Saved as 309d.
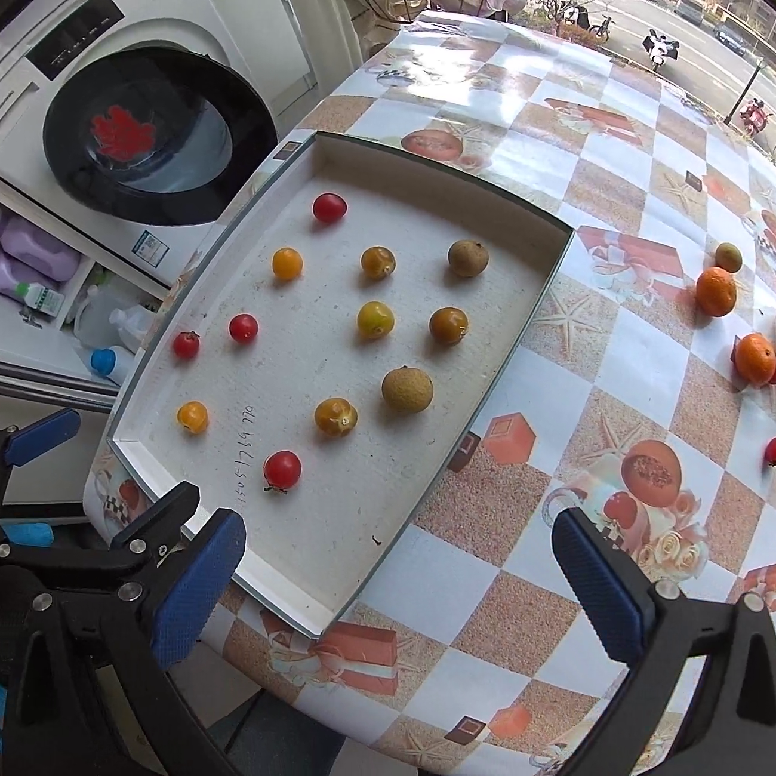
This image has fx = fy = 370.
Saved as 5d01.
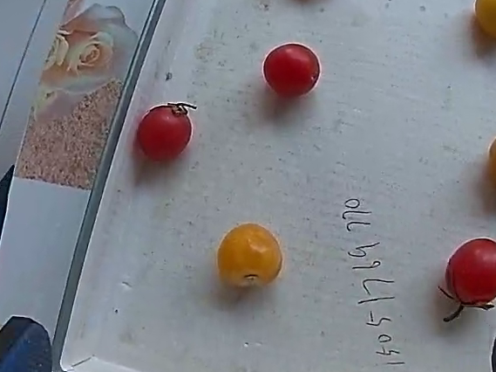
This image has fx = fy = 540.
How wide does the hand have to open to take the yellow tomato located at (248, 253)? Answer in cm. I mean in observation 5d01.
about 2.2 cm
